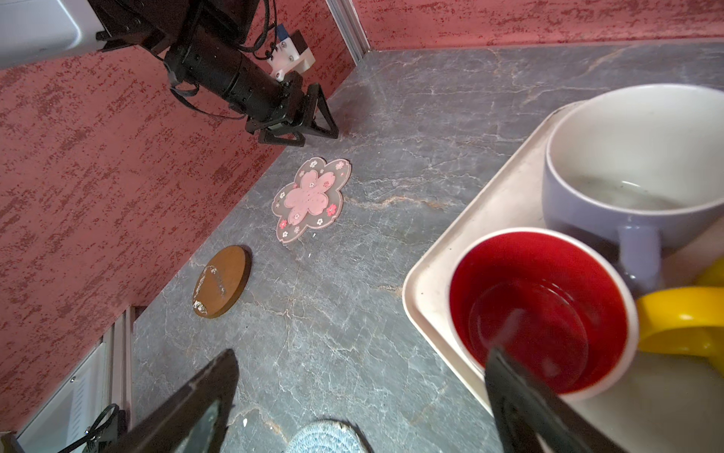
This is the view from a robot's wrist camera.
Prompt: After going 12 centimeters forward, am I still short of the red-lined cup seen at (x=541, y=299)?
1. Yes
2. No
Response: 2

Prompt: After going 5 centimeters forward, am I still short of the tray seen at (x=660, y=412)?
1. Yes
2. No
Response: 2

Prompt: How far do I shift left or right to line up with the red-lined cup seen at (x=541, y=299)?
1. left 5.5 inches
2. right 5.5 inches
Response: 2

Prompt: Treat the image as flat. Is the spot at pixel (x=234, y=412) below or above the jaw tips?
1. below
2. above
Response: 1

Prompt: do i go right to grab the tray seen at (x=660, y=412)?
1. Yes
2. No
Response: 1

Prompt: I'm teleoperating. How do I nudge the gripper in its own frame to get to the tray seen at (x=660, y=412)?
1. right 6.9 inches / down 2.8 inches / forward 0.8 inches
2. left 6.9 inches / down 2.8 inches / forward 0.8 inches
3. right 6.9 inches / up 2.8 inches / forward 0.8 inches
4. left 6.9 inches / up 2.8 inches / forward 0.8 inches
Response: 1

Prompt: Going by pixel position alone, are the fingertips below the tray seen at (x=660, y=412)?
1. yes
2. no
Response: 2

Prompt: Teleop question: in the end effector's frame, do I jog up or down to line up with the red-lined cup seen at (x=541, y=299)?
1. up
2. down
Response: 2

